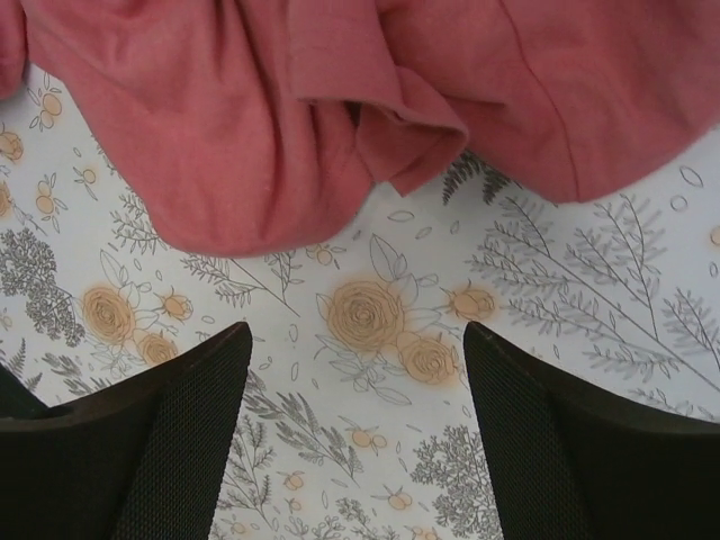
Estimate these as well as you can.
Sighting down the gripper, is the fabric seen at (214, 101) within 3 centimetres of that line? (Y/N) N
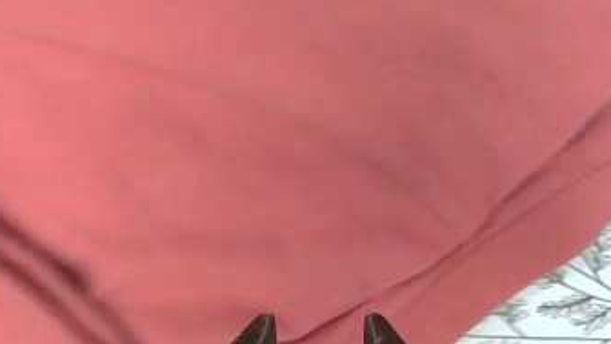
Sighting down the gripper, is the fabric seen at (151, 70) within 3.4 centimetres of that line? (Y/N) N
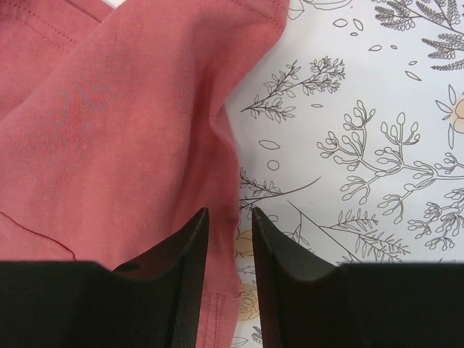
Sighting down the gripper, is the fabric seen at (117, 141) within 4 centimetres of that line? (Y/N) N
